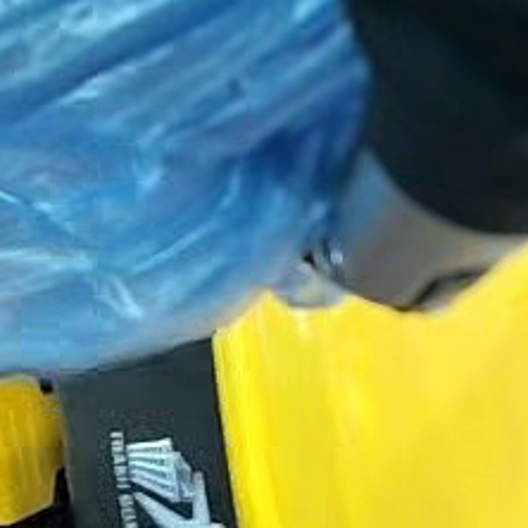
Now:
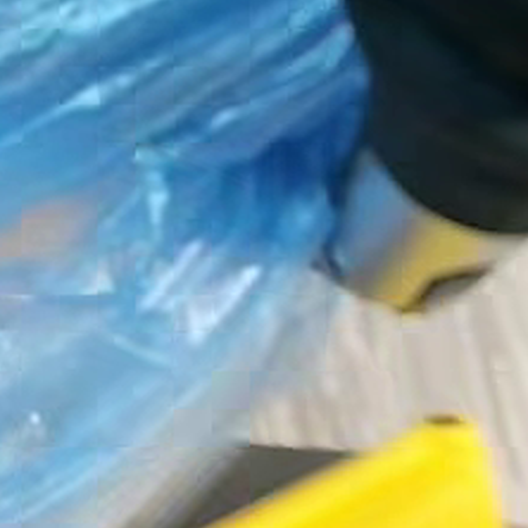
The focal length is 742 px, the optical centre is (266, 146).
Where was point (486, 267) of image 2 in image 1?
on the gripper
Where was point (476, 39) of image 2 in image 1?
on the gripper
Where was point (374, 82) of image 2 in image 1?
on the gripper
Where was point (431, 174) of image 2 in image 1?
on the gripper
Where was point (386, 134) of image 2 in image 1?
on the gripper
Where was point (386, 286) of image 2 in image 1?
on the gripper
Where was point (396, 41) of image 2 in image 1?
on the gripper
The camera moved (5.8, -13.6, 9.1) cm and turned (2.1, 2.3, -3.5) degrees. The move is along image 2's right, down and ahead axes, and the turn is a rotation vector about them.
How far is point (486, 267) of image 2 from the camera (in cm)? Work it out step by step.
In image 1: it moves with the camera, so can't triangulate
Depth by eye ≈ 9.3 cm
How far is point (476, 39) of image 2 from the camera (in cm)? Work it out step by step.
In image 1: it moves with the camera, so can't triangulate
Depth by eye ≈ 6.3 cm
